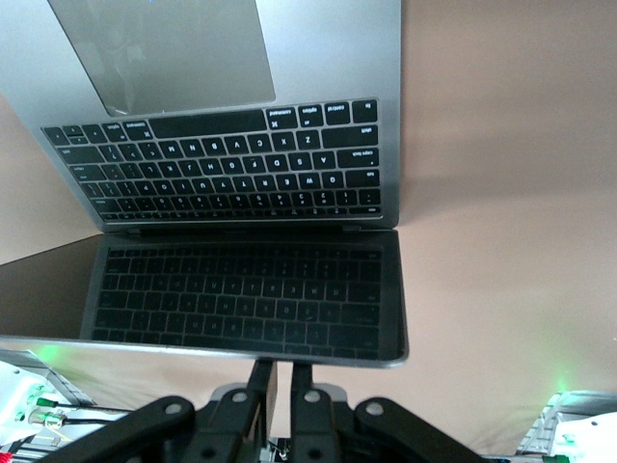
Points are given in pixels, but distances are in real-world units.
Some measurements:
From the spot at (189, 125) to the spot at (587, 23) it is 26 centimeters.
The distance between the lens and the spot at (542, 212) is 30 centimeters.
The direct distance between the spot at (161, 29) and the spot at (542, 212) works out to 31 centimeters.
